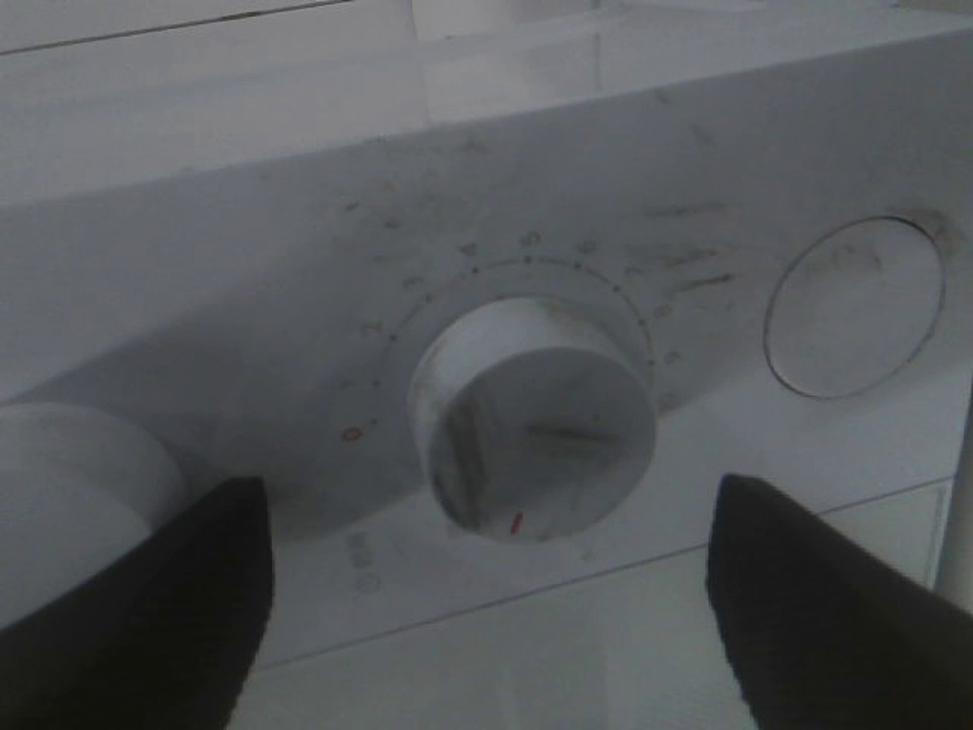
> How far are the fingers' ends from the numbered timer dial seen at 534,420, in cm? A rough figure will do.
2 cm.
